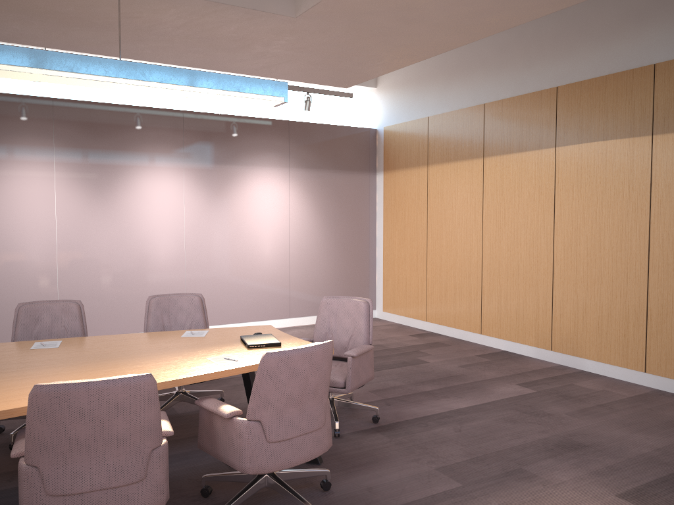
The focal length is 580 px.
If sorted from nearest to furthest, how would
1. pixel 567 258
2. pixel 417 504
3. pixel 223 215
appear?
1. pixel 417 504
2. pixel 567 258
3. pixel 223 215

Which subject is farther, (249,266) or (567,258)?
(249,266)

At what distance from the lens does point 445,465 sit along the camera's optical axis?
379cm

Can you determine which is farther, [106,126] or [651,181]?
[106,126]

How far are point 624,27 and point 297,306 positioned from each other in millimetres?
5465

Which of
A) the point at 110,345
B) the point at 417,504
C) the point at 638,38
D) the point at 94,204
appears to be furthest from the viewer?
the point at 94,204

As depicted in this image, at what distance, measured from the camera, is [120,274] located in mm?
7420

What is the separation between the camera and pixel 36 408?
2.31 meters

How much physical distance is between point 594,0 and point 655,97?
129 cm

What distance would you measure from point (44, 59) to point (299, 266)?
574 cm

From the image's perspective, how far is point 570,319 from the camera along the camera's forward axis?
6290mm

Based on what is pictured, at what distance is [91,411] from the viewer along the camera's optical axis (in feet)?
7.72

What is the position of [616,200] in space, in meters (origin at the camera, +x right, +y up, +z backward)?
(2.77, 0.51, -5.79)

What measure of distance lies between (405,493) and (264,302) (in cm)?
531

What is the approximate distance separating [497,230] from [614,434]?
10.7ft

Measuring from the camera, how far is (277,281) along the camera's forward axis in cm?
855

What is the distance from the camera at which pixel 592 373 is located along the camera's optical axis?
606cm

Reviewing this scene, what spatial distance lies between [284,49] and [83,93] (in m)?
3.56

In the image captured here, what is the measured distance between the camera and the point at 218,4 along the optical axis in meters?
4.07

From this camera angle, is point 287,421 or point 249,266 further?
point 249,266

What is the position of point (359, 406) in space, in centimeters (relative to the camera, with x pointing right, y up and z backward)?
(17, -120, -457)

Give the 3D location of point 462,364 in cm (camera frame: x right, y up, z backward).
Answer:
(138, -123, -642)

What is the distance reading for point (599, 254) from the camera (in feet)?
19.6
